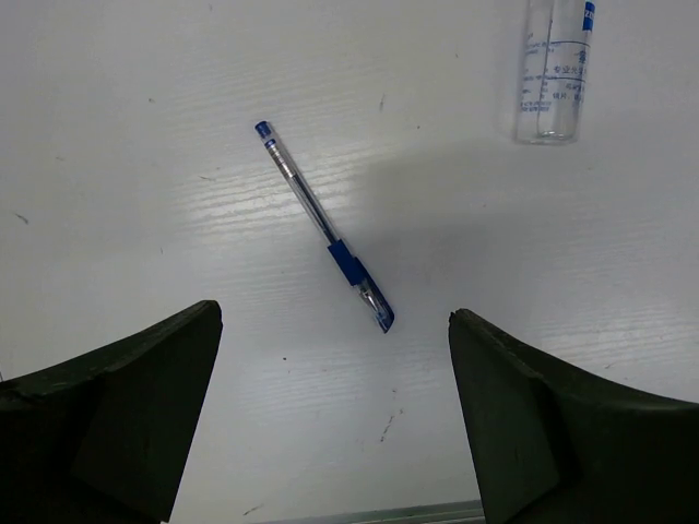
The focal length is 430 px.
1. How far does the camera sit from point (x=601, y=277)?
Around 265 mm
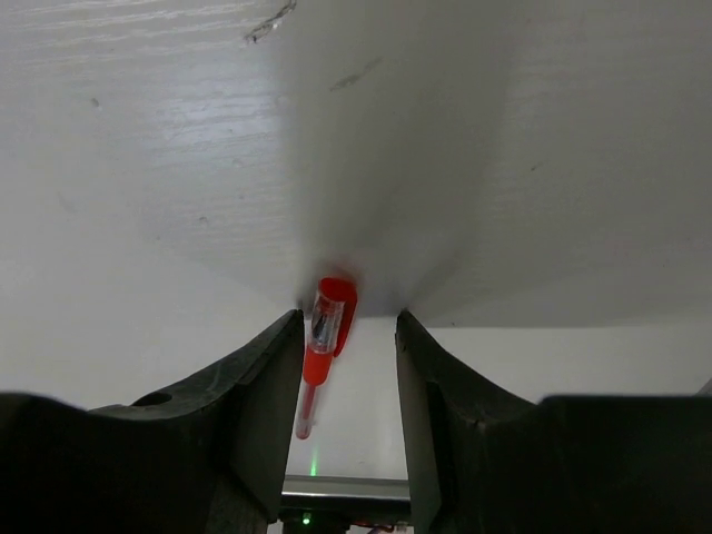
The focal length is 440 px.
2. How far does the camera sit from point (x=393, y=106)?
Around 85 mm
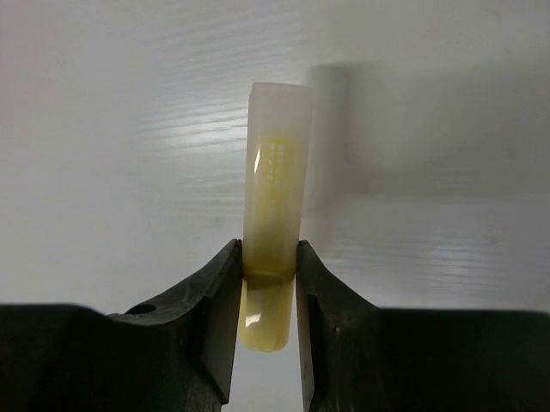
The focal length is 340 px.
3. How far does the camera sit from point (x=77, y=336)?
Around 35 mm
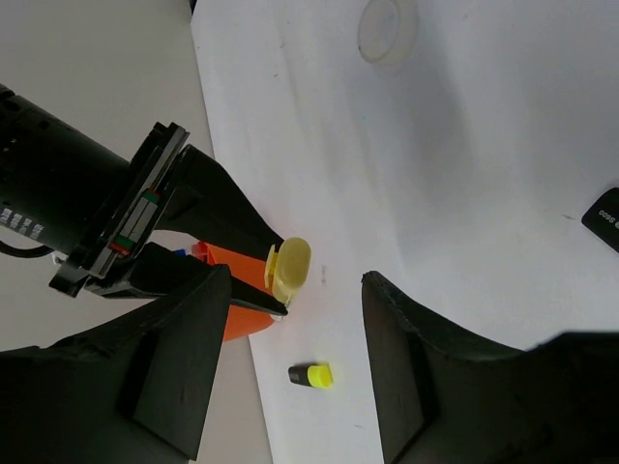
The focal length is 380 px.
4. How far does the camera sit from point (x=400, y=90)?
Around 308 mm
